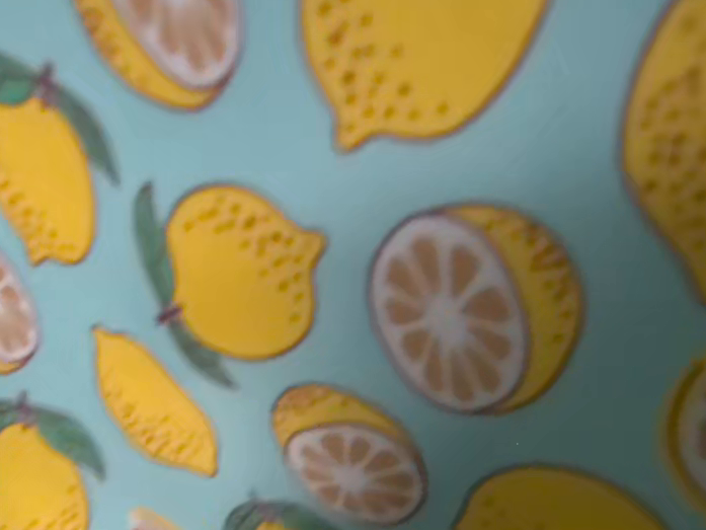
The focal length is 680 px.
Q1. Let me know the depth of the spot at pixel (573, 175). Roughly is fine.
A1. Roughly 0.07 m

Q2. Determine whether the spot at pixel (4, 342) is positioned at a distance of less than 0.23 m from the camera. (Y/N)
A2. Y

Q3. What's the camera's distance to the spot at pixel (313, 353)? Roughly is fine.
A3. Roughly 0.08 m

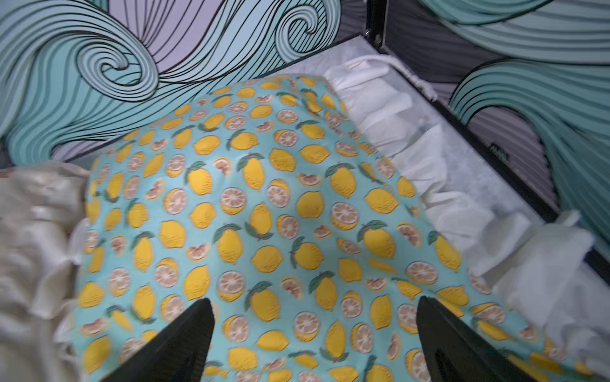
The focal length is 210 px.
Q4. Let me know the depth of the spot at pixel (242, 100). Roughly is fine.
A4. Roughly 0.23 m

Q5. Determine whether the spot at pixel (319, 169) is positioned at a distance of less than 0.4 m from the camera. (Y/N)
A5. Y

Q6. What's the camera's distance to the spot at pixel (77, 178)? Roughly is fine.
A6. Roughly 0.30 m

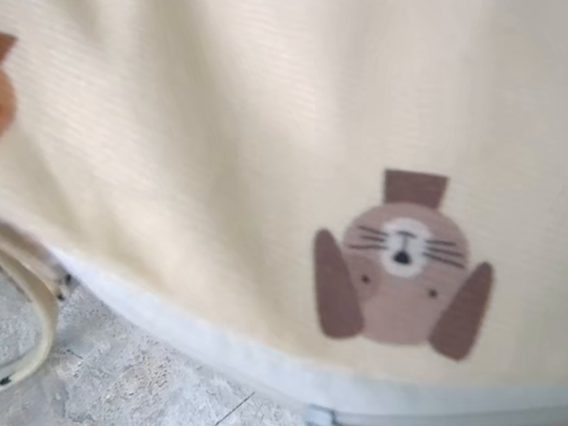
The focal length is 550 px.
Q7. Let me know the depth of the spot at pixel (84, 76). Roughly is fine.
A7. Roughly 0.09 m

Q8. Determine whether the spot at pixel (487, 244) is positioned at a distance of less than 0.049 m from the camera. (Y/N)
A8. N

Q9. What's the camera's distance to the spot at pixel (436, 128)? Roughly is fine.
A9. Roughly 0.09 m

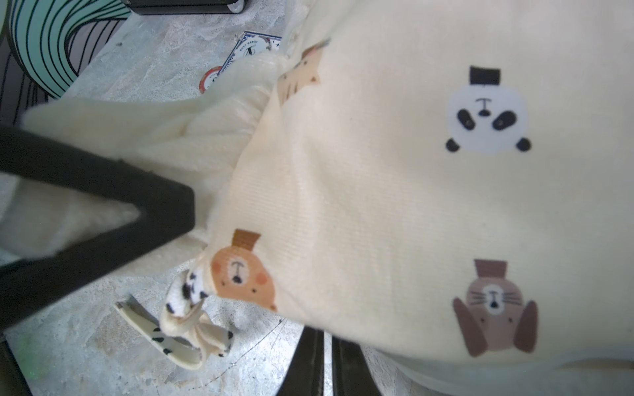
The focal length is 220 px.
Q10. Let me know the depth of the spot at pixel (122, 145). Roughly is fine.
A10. Roughly 0.07 m

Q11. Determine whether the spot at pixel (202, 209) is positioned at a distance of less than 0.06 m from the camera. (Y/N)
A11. N

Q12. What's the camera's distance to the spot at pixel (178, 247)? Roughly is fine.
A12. Roughly 0.08 m

